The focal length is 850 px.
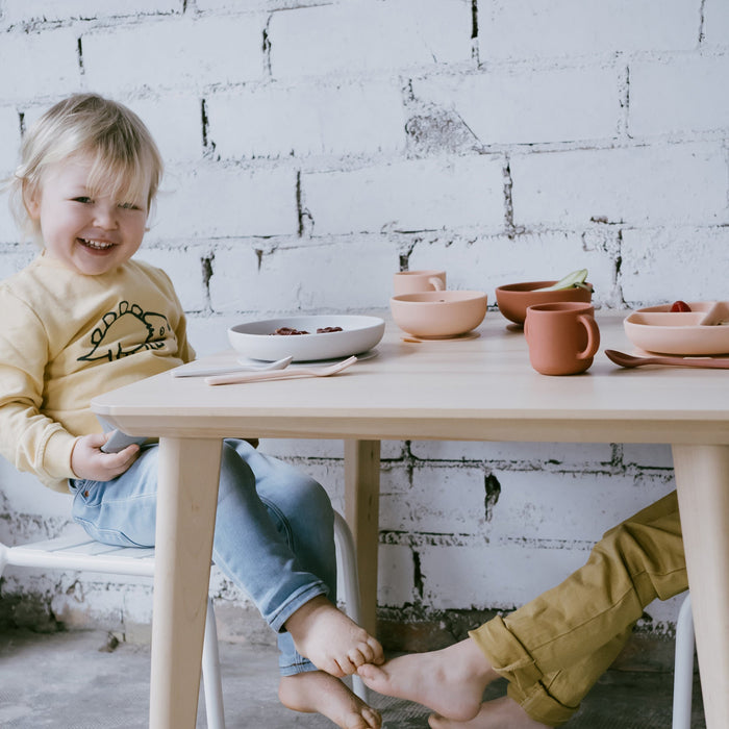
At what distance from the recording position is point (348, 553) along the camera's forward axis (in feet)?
4.19

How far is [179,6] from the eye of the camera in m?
1.54

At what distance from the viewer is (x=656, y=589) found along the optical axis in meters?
1.06

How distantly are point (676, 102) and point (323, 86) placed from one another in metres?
0.60

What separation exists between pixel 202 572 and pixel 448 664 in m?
0.34

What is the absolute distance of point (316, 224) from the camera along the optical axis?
5.10 feet

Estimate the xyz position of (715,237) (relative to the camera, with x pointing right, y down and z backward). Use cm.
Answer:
(59, -21, -143)

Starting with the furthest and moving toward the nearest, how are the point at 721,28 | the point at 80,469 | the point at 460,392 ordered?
1. the point at 721,28
2. the point at 80,469
3. the point at 460,392

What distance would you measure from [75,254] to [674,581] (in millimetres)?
965

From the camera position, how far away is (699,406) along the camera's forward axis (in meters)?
0.69

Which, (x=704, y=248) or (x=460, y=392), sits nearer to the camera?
(x=460, y=392)

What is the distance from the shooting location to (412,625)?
164cm

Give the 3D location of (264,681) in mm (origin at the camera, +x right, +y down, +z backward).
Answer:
(-186, 587, -1567)

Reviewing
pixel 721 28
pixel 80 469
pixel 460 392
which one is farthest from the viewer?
pixel 721 28

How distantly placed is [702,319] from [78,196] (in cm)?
89

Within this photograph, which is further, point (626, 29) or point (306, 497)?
point (626, 29)

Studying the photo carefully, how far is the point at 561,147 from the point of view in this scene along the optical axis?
57.4 inches

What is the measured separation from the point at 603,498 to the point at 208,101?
1022 millimetres

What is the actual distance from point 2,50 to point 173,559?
3.91 feet

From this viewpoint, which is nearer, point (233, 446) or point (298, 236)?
point (233, 446)

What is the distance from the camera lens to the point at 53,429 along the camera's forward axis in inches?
45.1

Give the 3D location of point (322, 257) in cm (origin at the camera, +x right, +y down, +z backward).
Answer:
(-8, -20, -156)

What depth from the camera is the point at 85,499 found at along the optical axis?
120 cm
